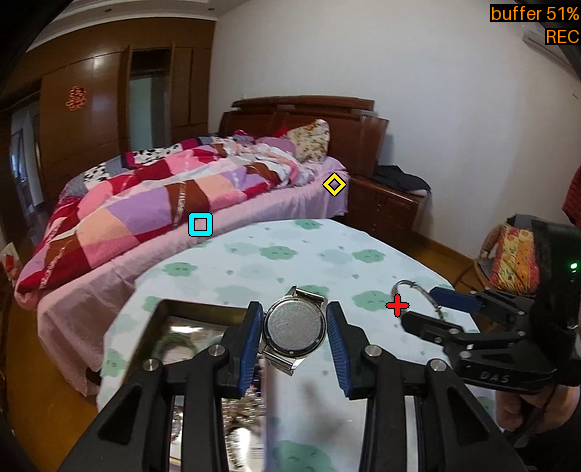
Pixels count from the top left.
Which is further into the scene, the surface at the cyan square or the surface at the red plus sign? The surface at the cyan square, by depth.
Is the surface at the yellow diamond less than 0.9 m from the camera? No.
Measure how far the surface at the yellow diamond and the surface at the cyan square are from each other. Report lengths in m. It's about 0.920 m.
